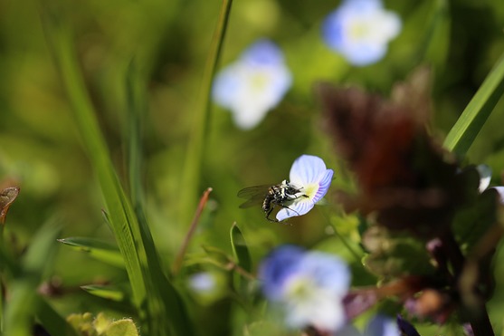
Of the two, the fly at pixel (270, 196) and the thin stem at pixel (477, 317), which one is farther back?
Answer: the fly
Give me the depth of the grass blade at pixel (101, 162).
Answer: 10.7 cm
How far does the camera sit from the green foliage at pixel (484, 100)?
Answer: 11.4 cm
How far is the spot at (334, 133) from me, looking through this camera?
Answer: 8.9 cm
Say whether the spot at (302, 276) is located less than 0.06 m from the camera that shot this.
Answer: nope
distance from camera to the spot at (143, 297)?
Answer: 11.4 cm
